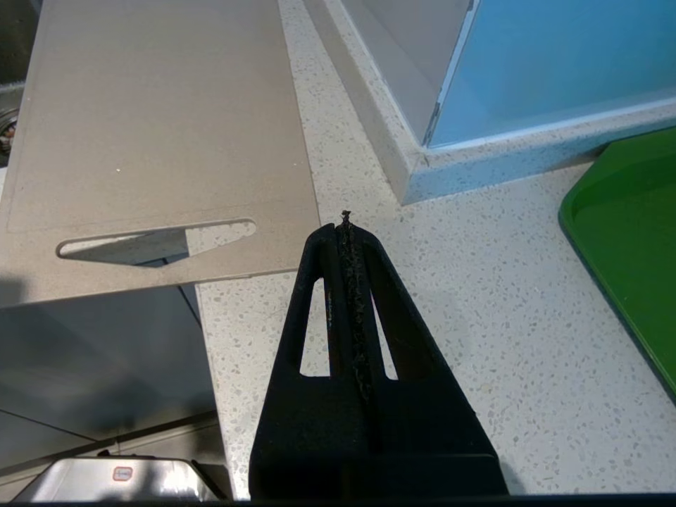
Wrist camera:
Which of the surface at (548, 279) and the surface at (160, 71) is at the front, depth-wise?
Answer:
surface at (548, 279)
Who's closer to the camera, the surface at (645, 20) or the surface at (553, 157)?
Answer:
surface at (645, 20)
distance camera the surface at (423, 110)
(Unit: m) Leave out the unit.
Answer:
0.326
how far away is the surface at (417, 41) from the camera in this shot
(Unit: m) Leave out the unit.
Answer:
0.310
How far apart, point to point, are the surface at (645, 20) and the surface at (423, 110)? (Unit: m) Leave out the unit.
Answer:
0.137
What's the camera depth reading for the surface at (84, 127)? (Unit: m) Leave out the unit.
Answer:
0.389
